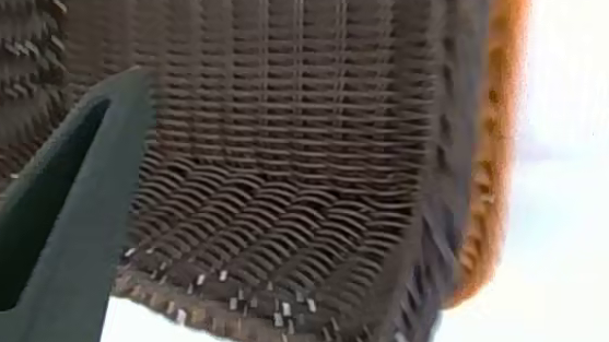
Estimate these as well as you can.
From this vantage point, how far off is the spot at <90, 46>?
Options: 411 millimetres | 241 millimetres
411 millimetres
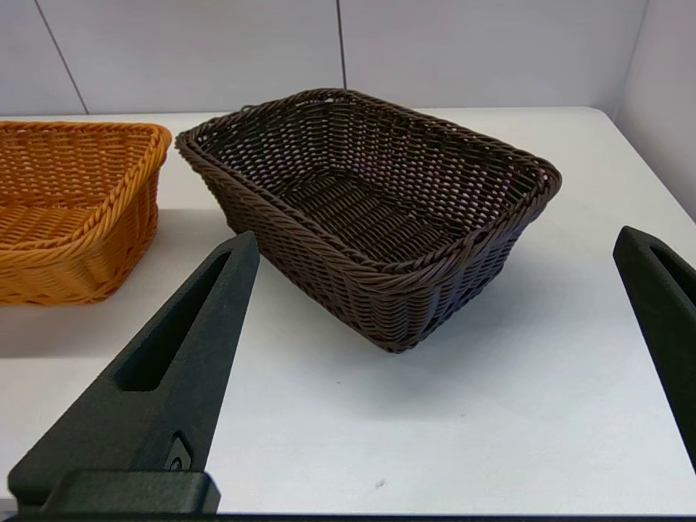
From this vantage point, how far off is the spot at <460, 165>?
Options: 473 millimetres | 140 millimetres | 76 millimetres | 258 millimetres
473 millimetres
